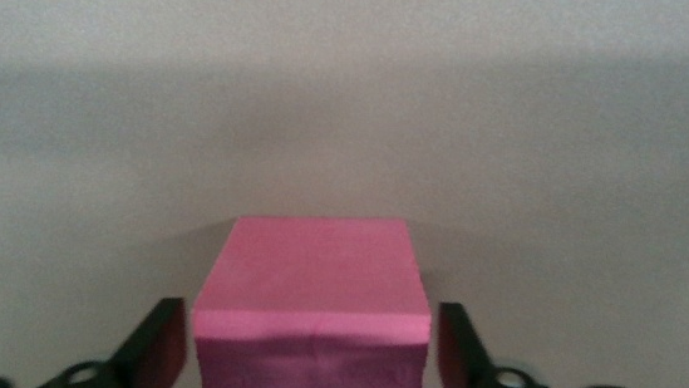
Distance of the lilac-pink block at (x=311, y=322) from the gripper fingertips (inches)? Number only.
2.0
